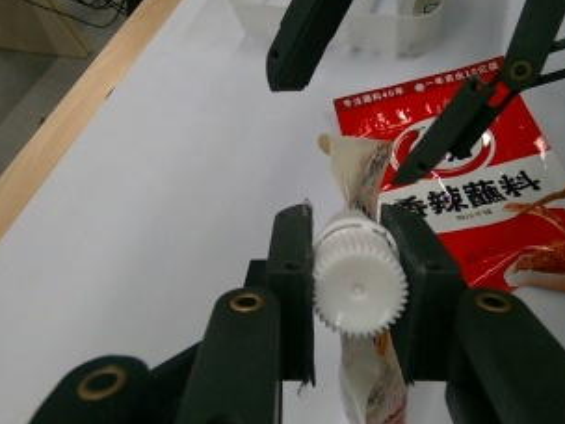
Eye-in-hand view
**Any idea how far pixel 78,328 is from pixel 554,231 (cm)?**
Roughly 35.7 cm.

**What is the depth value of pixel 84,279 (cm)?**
Roughly 34.8 cm.

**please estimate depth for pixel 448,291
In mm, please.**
Roughly 76 mm.

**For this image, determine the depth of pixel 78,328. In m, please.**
Roughly 0.326 m.

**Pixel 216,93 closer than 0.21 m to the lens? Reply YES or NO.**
NO.

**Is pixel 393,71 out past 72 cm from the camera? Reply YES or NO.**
NO.

